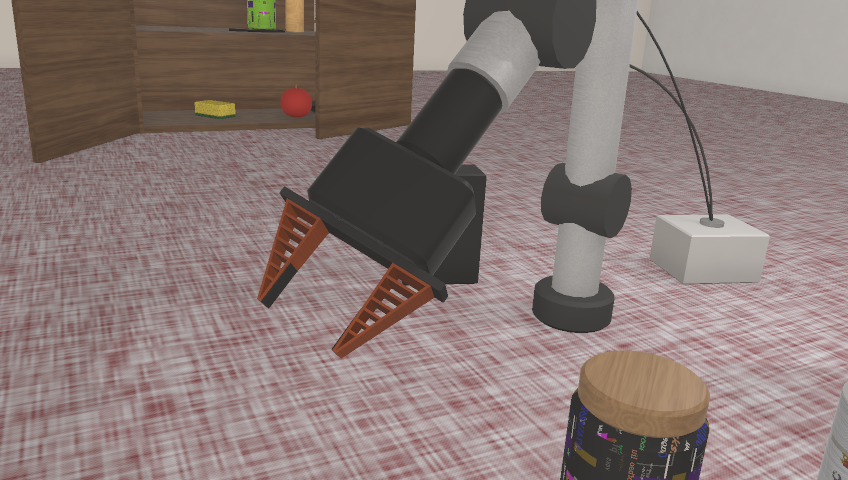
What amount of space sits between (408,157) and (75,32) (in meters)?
1.186

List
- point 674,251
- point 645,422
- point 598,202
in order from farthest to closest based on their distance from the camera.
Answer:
1. point 674,251
2. point 598,202
3. point 645,422

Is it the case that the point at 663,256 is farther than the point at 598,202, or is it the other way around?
the point at 663,256

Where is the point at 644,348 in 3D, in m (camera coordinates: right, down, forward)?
(0.225, 0.110, 0.707)

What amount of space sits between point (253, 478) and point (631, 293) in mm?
525

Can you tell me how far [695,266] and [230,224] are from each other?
0.643 meters

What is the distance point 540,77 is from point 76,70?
2.428 m

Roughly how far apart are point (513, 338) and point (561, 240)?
0.115m

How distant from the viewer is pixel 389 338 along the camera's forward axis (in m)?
0.699

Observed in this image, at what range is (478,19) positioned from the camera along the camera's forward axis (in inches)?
19.16

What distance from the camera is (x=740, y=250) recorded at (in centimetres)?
87.7

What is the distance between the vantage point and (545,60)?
0.478 m

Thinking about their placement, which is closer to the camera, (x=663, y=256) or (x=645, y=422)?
(x=645, y=422)

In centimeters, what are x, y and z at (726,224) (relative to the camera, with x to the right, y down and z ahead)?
(39.7, -2.0, 91.1)

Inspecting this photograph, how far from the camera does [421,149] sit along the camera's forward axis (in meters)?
0.440

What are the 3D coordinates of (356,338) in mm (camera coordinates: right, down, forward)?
(-40, 58, 410)

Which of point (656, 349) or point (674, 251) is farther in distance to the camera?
point (674, 251)

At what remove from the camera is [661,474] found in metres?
0.335

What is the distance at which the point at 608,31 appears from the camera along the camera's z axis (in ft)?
2.115

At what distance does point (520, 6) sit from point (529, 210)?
0.716m

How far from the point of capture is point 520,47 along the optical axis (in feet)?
1.522

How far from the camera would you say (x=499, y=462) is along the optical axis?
519 mm

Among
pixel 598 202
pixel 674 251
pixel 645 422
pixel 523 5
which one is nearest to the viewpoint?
pixel 645 422
